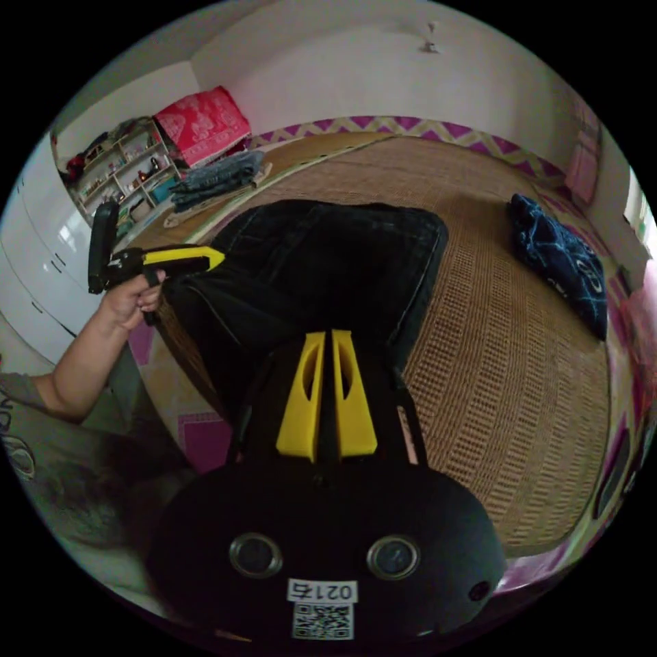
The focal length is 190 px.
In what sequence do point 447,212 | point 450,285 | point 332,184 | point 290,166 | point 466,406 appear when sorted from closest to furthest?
point 466,406 → point 450,285 → point 447,212 → point 332,184 → point 290,166

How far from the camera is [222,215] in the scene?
579 mm

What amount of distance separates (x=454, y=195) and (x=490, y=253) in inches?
12.24

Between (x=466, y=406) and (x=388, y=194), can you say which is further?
(x=388, y=194)

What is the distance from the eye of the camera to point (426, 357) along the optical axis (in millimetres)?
242

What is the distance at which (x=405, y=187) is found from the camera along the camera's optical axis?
50.1cm

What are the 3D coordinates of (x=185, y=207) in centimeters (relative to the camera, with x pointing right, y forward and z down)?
(-66.6, 66.3, -58.7)

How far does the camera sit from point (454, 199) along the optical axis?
1.448ft

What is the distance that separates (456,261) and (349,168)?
65.9cm

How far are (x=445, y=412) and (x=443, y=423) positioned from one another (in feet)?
0.046

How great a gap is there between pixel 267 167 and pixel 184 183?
1.433ft

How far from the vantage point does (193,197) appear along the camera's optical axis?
62.5 cm

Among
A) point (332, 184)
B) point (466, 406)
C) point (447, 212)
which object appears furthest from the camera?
point (332, 184)

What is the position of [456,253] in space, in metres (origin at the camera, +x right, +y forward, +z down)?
(0.271, 0.326, -0.157)

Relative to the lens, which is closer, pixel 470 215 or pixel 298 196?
pixel 470 215

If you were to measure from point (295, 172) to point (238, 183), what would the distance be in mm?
268

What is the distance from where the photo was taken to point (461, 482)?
14.9cm

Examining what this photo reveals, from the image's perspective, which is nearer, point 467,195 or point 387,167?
point 467,195

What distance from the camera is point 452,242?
0.344 m

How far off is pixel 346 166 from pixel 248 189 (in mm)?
439

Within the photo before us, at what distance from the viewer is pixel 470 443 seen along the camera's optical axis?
173mm

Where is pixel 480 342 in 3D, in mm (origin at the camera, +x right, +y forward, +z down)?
(233, 233, 18)

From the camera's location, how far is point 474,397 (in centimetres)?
20.0
